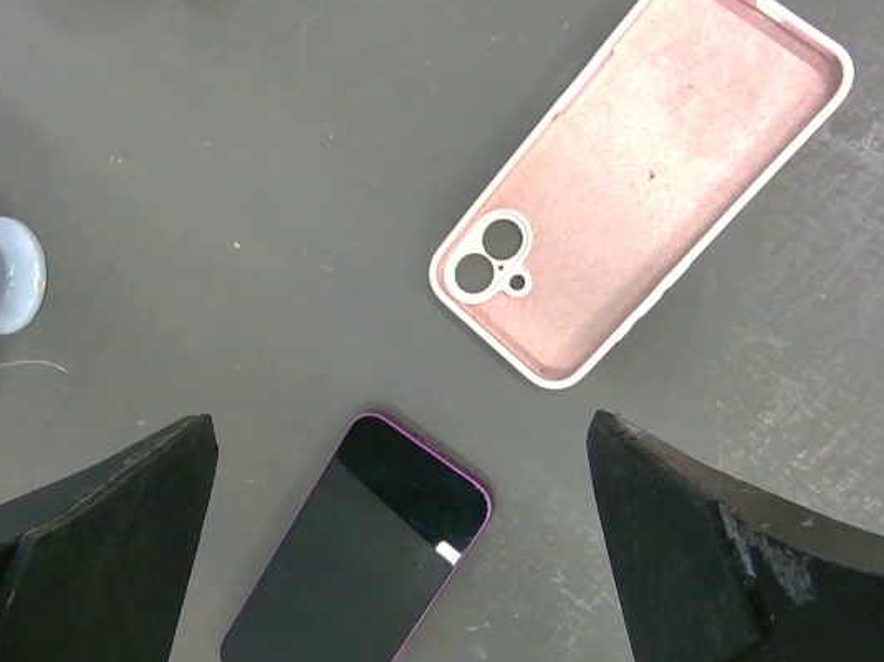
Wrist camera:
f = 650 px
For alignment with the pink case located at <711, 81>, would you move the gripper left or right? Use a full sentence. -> In the photo, the pink case located at <711, 81> is found to the right of the gripper.
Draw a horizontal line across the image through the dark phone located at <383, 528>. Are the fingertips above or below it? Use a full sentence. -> The fingertips appear above the dark phone located at <383, 528> in the image.
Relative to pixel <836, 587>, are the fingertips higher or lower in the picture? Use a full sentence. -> The fingertips are higher in the picture.
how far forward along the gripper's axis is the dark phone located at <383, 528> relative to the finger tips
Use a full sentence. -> In the pointing direction, the distance still to close between the jaws and the dark phone located at <383, 528> is 3.7 centimeters.
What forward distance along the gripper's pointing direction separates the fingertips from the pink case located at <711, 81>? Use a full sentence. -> Along the tool axis, the pink case located at <711, 81> sits beyond the tool tip by 14.0 centimeters.
